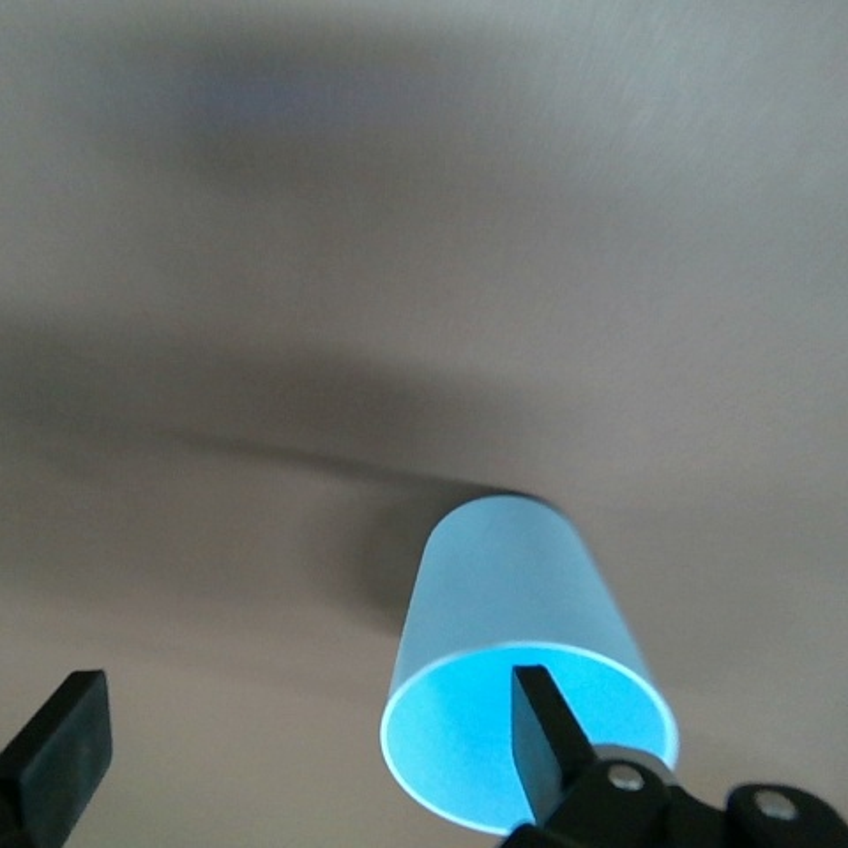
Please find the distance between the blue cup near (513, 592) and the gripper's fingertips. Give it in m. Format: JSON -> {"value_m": 0.059}
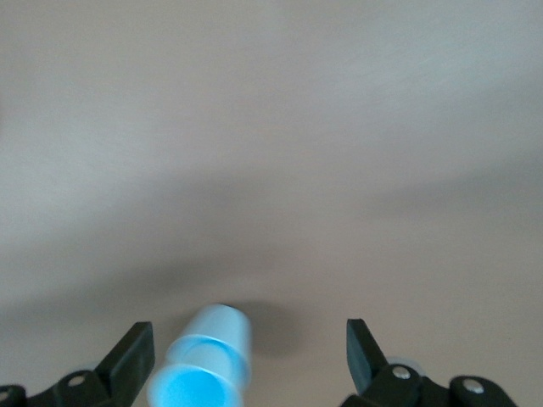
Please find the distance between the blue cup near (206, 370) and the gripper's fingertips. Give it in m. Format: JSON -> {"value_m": 0.143}
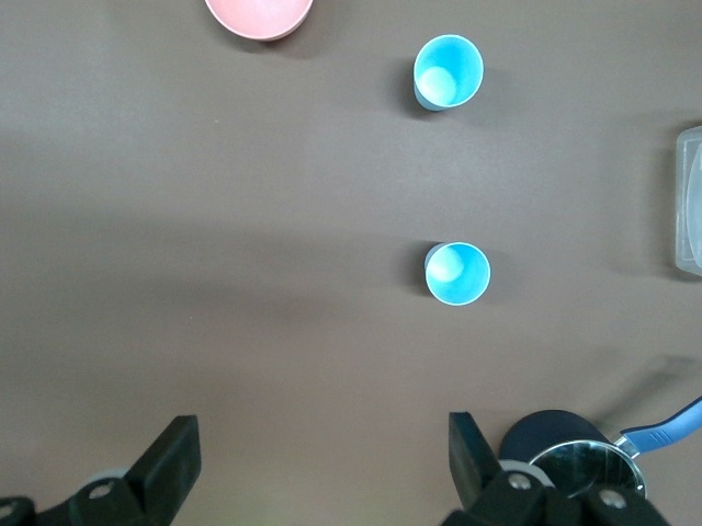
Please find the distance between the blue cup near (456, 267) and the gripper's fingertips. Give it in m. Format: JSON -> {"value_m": 0.440}
